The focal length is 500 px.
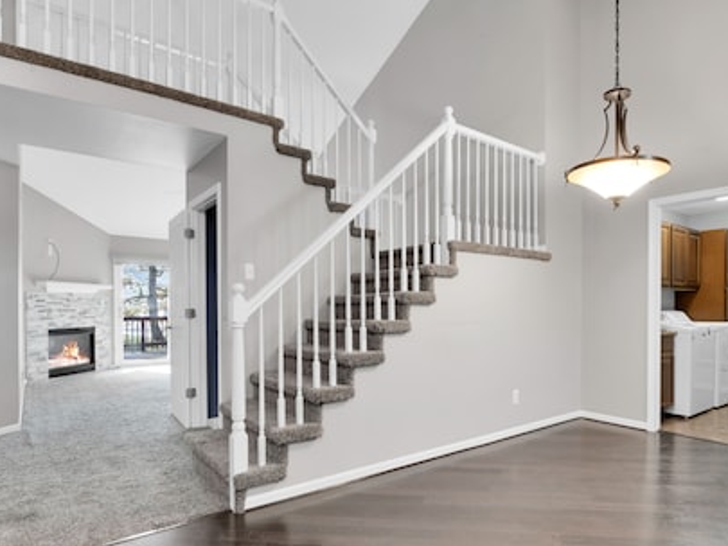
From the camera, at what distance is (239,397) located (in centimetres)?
265

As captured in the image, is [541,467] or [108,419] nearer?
[541,467]

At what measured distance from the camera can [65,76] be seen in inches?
120

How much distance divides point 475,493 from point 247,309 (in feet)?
5.39

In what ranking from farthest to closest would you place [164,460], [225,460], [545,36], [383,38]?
[383,38], [545,36], [164,460], [225,460]

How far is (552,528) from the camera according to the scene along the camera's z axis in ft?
7.30

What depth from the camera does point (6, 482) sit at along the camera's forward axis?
3.30m

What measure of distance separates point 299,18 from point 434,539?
5236 mm

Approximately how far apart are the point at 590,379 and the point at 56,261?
312 inches

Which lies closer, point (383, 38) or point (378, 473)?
point (378, 473)

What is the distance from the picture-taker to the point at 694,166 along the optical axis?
3725mm

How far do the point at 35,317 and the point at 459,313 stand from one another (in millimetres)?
6822

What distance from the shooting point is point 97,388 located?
6.97m

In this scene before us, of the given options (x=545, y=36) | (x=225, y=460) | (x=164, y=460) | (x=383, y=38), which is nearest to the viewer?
(x=225, y=460)

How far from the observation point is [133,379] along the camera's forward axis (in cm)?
770

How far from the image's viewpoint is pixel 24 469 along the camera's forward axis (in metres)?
3.54

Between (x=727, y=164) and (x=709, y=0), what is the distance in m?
1.29

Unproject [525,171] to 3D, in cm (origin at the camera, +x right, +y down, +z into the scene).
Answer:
(142, -87, 421)

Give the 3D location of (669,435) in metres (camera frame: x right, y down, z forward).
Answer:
(2.54, 1.35, 3.74)

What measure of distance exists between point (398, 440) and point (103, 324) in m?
7.53

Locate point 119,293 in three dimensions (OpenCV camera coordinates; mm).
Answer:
(-4249, 416, 9388)

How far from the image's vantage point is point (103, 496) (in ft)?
9.69

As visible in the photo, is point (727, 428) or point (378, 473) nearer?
point (378, 473)
